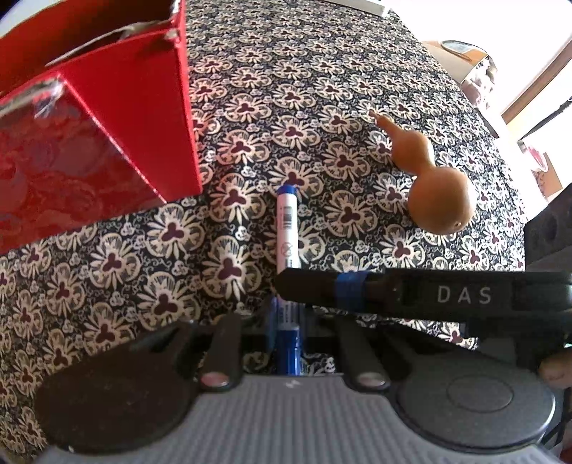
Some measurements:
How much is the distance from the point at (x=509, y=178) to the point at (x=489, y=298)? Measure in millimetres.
Estimated: 344 millimetres.
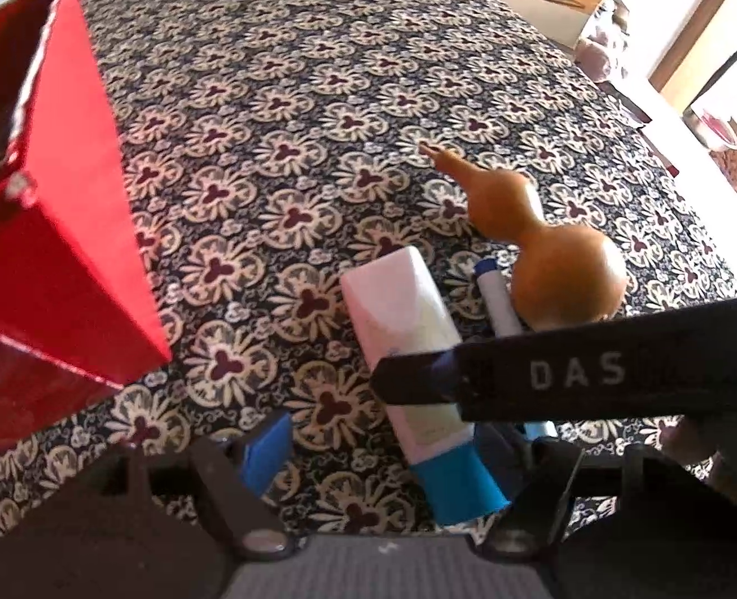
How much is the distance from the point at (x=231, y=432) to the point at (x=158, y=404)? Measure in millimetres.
Estimated: 38 millimetres.
